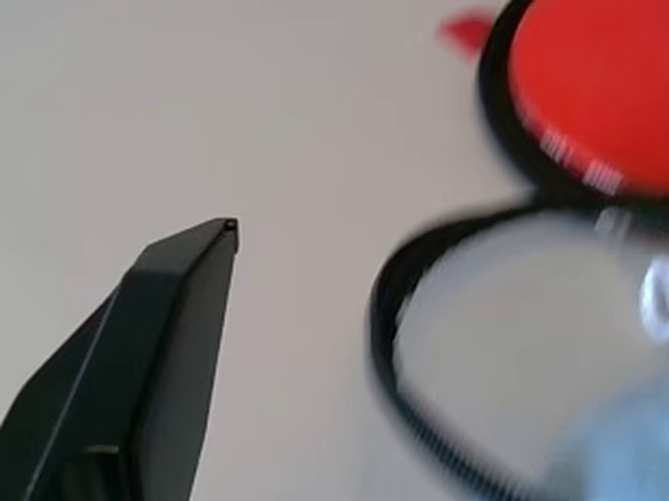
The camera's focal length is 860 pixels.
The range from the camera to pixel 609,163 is 305 mm.
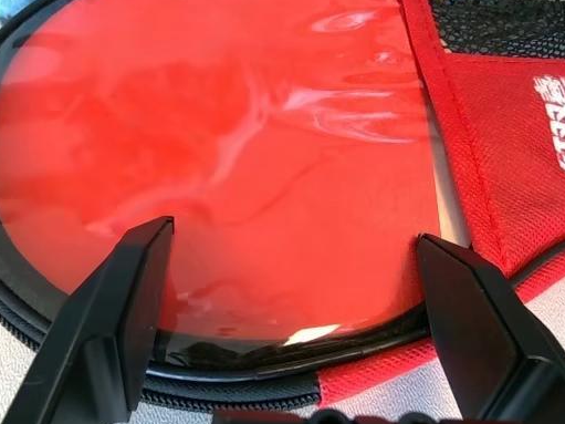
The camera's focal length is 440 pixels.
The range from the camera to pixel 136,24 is 153 mm.
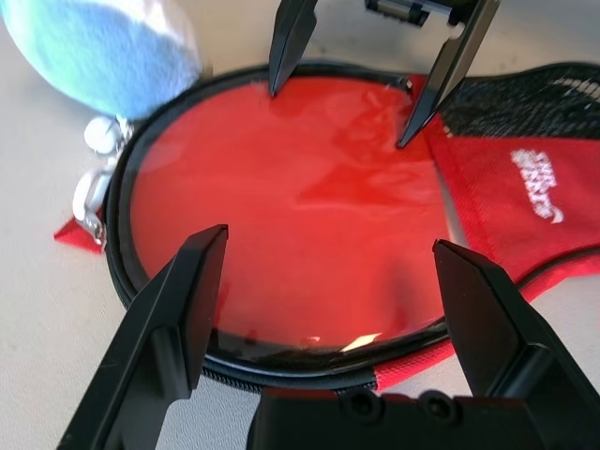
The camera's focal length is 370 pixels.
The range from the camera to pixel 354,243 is 164 mm.
